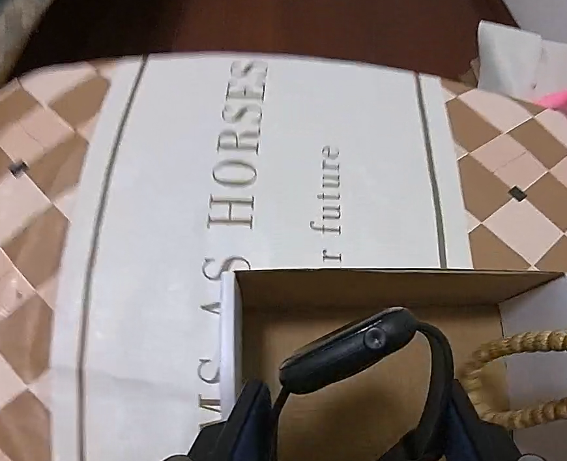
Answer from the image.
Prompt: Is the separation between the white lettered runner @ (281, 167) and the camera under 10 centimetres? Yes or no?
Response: No.

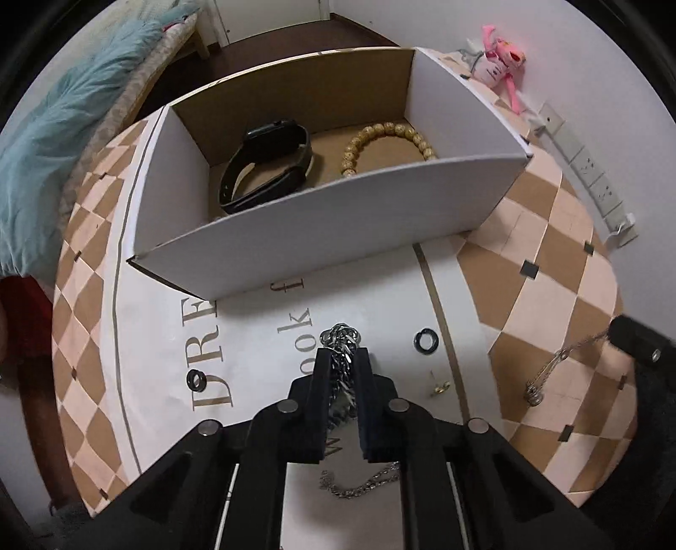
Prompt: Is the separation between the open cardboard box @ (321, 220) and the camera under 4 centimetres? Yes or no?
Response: No.

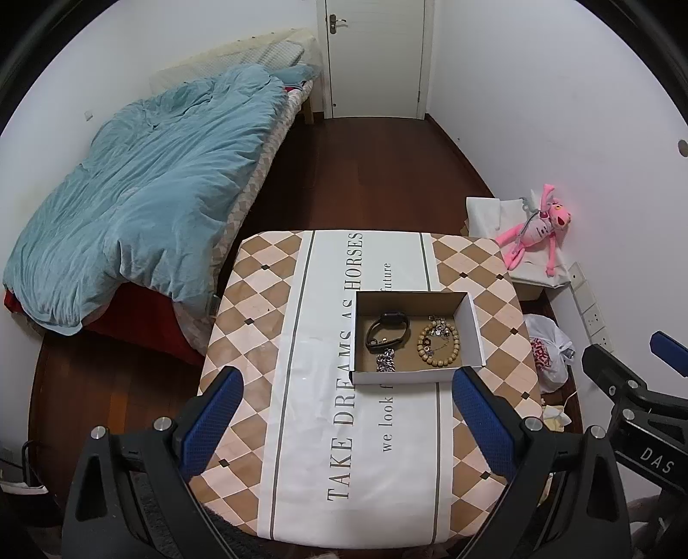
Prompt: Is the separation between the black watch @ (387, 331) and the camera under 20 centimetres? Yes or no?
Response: No.

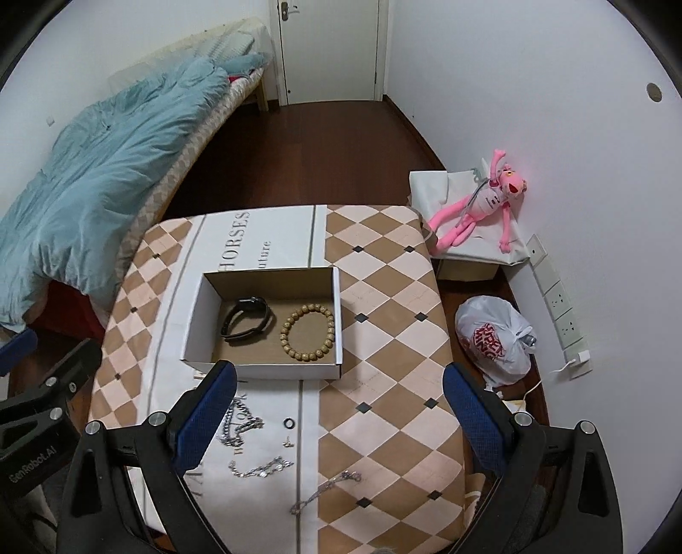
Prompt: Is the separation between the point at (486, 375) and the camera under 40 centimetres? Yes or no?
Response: No.

